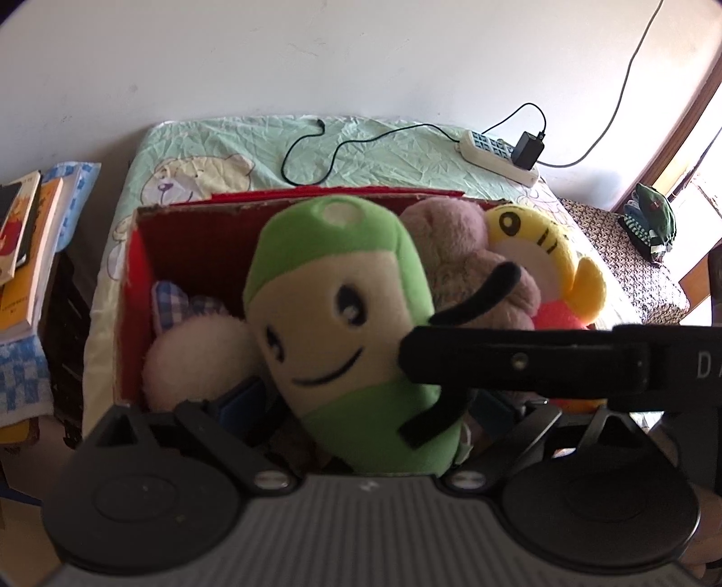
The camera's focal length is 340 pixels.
Where in the image do you see the open red box, and how far from the camera (in mm)? Write "not visible" for anything that's not in the picture. (188, 235), 183 millimetres
Is a green plush toy in the frame? Reply YES or NO. YES
Find the depth of the surface at (152, 405). Reply in plain English. Around 126 millimetres.
What's the range from the camera to the surface at (553, 416)? Reply in plain English. Roughly 81 millimetres from the viewpoint.
Is the surface at (358, 331) farther from the camera than the pale green sheet near (384, 154)? Reply YES or NO. Write "not visible" for anything that's not in the picture. NO
Does this frame include the power strip? Reply YES or NO. YES
